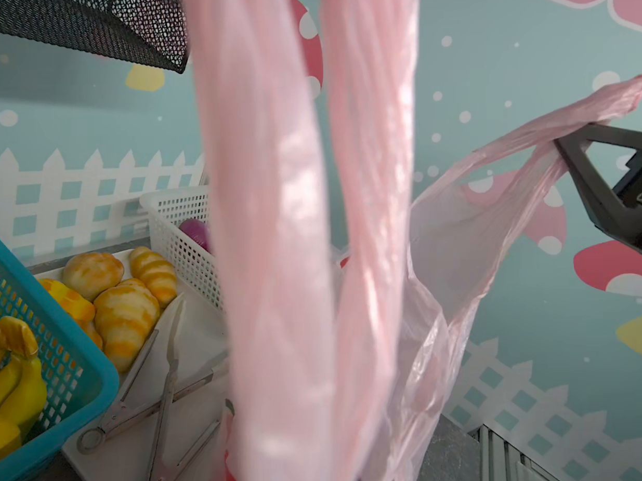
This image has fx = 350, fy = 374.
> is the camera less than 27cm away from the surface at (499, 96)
no
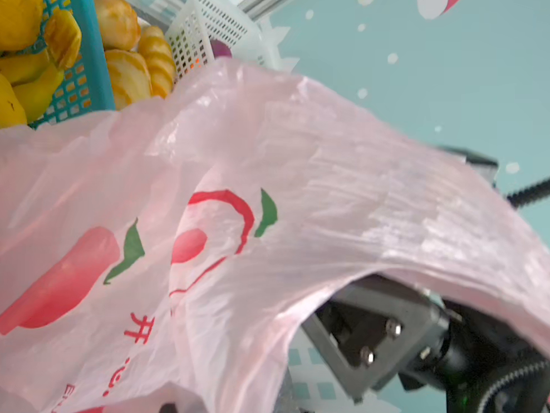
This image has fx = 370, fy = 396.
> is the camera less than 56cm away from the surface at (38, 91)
yes
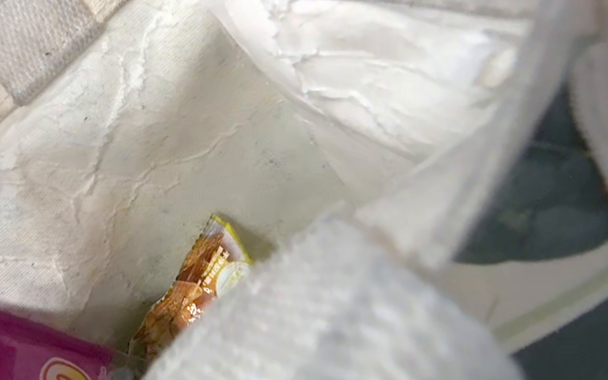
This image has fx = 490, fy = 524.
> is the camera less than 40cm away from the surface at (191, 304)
yes
